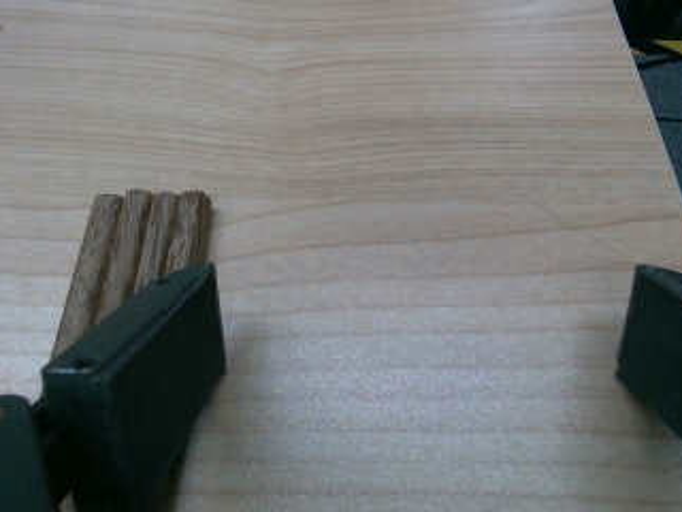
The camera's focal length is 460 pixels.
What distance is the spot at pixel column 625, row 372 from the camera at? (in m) 0.091 m.
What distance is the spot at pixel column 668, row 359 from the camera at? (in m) 0.073 m.
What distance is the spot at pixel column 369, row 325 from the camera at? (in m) 0.104 m.
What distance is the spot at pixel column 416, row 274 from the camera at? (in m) 0.110 m.
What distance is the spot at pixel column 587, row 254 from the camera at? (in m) 0.109 m.
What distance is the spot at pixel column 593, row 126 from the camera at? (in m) 0.127 m.
